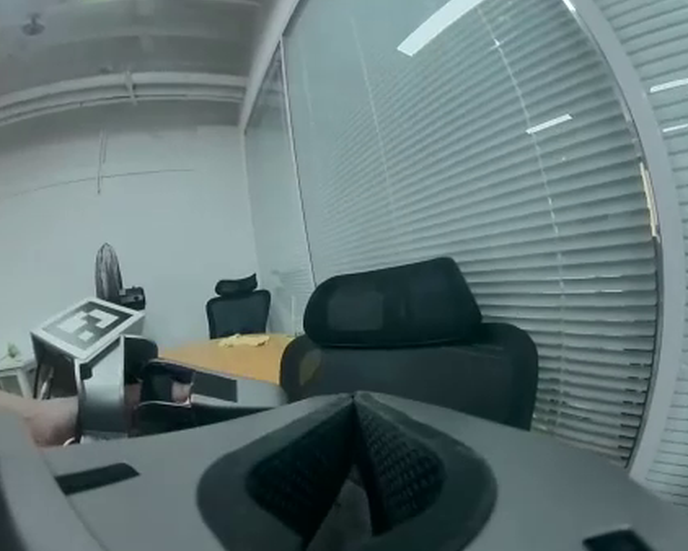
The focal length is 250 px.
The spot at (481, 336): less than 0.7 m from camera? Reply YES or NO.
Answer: YES
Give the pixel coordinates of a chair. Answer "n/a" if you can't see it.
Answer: (401, 338)
